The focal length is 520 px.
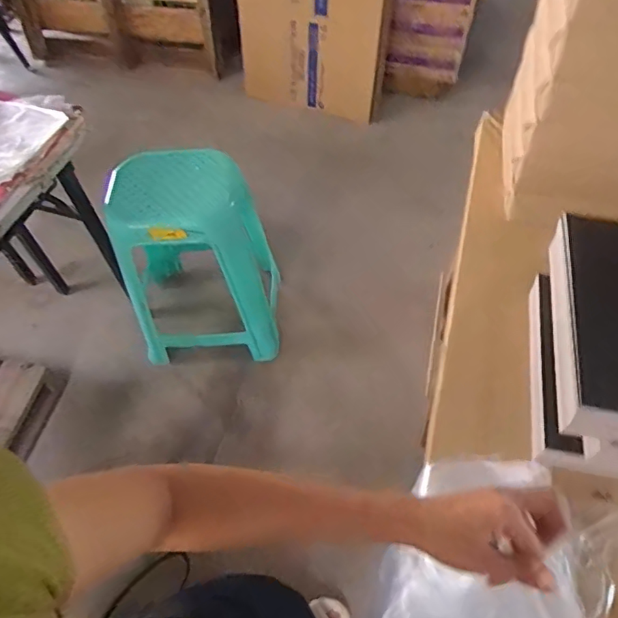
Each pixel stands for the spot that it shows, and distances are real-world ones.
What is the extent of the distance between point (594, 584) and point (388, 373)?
1405 millimetres

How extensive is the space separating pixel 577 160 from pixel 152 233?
1.022 metres

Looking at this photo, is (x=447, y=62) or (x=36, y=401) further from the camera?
(x=447, y=62)

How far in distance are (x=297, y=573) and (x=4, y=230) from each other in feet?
3.668

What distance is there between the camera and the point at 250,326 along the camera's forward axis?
1.706 meters

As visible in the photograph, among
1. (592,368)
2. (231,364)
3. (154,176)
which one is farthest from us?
(231,364)

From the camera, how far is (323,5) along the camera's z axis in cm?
240.9

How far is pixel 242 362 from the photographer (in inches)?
70.83

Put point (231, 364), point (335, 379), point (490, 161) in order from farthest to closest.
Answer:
point (335, 379)
point (231, 364)
point (490, 161)

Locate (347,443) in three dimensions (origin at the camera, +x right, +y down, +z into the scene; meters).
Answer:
(0.140, 0.496, 1.921)

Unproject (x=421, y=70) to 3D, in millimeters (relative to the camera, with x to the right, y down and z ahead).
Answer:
(548, -1165, 2543)

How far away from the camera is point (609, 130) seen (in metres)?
0.714

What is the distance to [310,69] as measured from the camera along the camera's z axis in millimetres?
2689

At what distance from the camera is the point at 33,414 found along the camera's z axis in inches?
68.81

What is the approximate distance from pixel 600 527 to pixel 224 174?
1.140 metres

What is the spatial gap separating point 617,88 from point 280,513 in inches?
26.14

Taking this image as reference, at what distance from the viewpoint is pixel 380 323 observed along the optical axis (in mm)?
2030

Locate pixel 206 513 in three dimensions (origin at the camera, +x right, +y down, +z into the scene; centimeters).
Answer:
(-8.3, 16.5, 42.2)

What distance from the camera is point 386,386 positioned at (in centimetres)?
195.3

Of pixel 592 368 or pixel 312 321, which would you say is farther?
pixel 312 321

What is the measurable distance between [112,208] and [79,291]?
860mm

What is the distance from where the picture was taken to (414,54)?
2520 millimetres

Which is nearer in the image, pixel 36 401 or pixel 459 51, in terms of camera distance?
pixel 36 401
